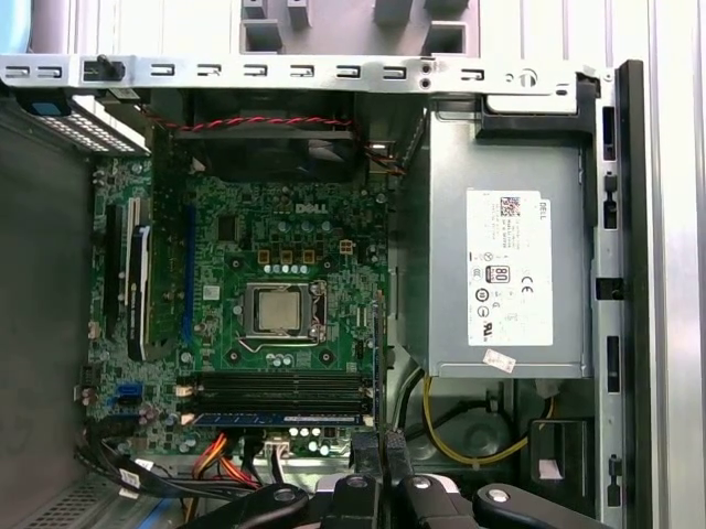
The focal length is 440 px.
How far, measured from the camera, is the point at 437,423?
36.0cm

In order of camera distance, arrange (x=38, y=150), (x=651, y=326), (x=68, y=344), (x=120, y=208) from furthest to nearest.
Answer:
(x=120, y=208), (x=68, y=344), (x=38, y=150), (x=651, y=326)

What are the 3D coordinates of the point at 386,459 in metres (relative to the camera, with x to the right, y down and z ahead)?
(0.011, 0.060, 0.137)

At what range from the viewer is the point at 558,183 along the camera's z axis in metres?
0.220

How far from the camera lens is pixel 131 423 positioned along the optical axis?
0.335 m

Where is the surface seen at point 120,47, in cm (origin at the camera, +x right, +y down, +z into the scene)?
(-19.8, -19.1, 37.4)

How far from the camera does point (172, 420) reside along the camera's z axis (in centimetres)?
34.2

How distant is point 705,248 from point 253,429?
403 millimetres

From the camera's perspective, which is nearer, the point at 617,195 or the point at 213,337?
the point at 617,195

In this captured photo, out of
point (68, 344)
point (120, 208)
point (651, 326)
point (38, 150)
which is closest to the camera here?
point (651, 326)

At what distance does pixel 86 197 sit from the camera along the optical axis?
0.355 metres

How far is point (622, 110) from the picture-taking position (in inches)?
8.32

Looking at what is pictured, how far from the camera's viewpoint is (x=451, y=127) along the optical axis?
8.72 inches

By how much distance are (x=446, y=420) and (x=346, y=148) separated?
238mm

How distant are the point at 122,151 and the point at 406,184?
229 mm

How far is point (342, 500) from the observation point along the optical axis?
102 mm

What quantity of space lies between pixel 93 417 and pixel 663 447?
0.467 meters

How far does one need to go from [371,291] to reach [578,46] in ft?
0.911

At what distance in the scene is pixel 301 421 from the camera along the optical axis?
1.109 ft

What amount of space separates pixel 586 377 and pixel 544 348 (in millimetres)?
25

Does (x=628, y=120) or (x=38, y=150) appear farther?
(x=38, y=150)

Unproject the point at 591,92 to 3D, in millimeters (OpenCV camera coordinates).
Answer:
(117, -86, 211)

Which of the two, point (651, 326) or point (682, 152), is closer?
point (651, 326)
